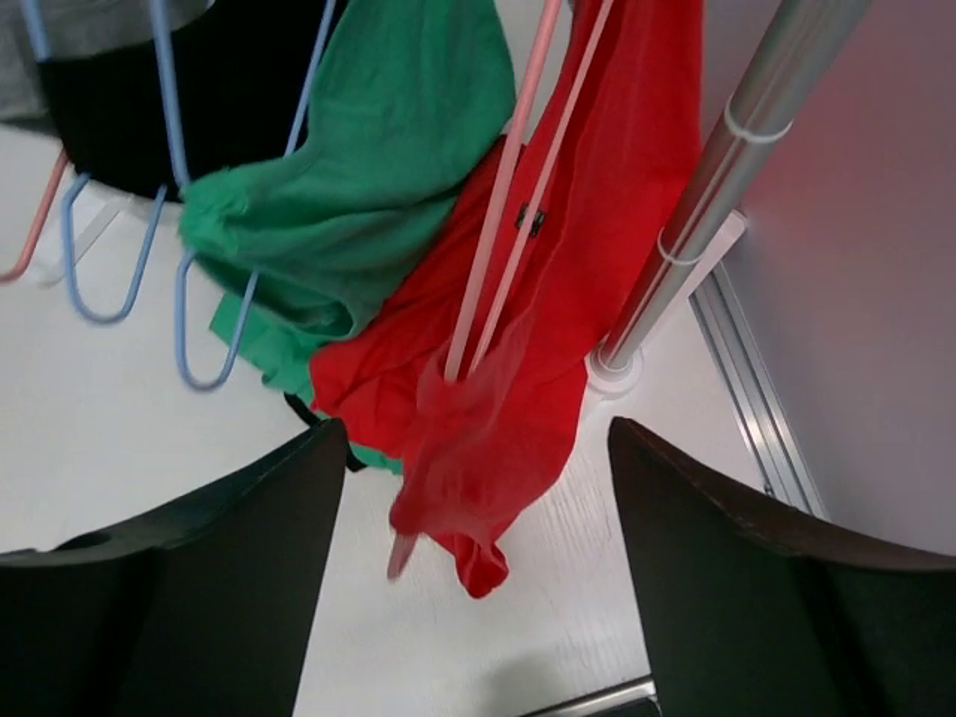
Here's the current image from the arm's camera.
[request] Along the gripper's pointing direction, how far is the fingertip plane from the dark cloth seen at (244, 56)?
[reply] 23.3 centimetres
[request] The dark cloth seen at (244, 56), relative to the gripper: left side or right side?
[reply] Left
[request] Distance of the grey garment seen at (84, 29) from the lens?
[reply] 26.8 centimetres
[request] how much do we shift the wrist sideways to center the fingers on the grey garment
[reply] Left by 18.2 centimetres
